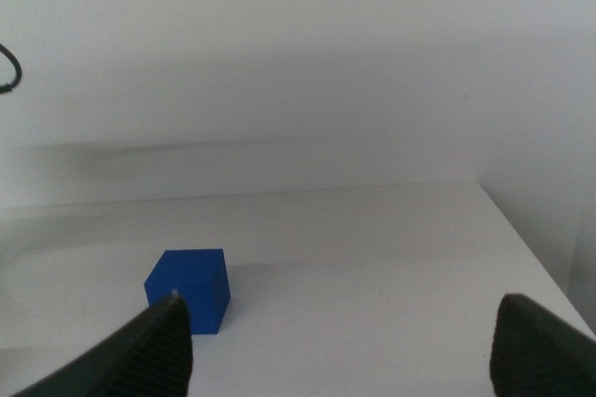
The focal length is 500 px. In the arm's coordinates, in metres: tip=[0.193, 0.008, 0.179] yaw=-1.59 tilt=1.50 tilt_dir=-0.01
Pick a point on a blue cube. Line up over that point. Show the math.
Blue cube: pixel (189, 270)
Where the gripper would land: below the picture
Gap right in the picture: about -0.114 m
Gap up in the picture: about 0.244 m
Picture right, in the arm's axes = (cos(yaw), sin(yaw)) = (cos(-1.59), sin(-1.59)) = (-0.019, -1.000)
Picture up, in the arm's axes = (-sin(yaw), cos(yaw)) = (1.000, -0.019)
Move = gap right * picture right + gap up * picture up = -0.114 * (-0.019, -1.000) + 0.244 * (1.000, -0.019) = (0.246, 0.109) m
Goal = tip + move = (0.193, 0.008) + (0.246, 0.109) = (0.439, 0.117) m
Length of the move = sqrt(0.246^2 + 0.109^2) = 0.269 m
Lined up before the move (within 0.02 m)? 0.269 >= 0.02, so no
